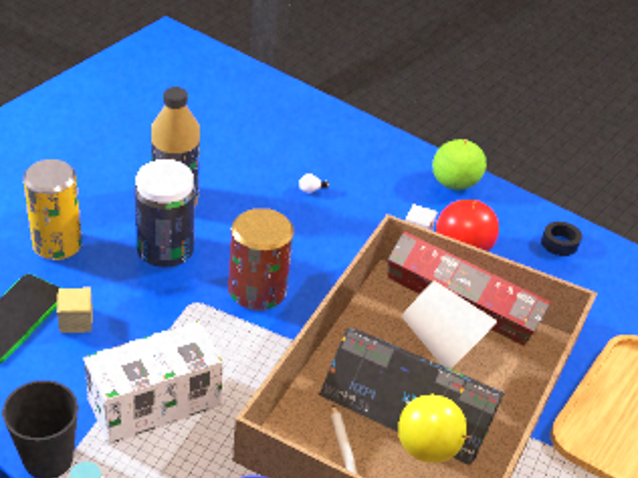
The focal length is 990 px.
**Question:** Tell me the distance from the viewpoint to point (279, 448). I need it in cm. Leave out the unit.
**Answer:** 100.1

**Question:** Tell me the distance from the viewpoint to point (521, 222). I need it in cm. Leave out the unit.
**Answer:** 140.4

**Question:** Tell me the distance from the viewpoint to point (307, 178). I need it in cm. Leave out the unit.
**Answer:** 139.2

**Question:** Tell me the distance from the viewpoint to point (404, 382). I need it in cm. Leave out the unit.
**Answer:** 108.0

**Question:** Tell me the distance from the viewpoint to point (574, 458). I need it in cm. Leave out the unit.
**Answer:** 110.5

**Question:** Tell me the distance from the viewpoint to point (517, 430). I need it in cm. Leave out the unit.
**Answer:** 113.0

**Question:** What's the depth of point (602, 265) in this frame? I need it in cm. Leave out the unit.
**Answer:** 135.5

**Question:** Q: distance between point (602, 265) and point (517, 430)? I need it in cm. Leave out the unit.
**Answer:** 32.0

